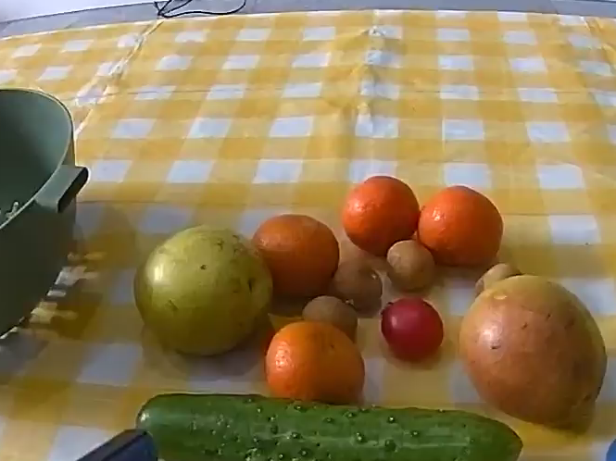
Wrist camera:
<question>When a scanner sweeps this picture from top to bottom, does it reach the cucumber located at [334, 447] later than the green fruit located at [202, 290]?</question>
<answer>yes</answer>
<question>If I'm looking into the lens and want the cucumber located at [334, 447] moved next to the reddish fruit located at [531, 350], do I move it to my right or left?</question>
<answer>left</answer>
<question>Panning a tight window horizontally from the reddish fruit located at [531, 350] toward the green fruit located at [202, 290]: is that a pan to the right or left?</question>
<answer>left</answer>
<question>If the robot pushed the green fruit located at [202, 290] sideways toward the cucumber located at [334, 447], would it push to the right or left, as seen by the camera?</question>
<answer>right</answer>
<question>If the image is covered over from the top downward, is the cucumber located at [334, 447] hidden before the green fruit located at [202, 290]?</question>
<answer>no</answer>
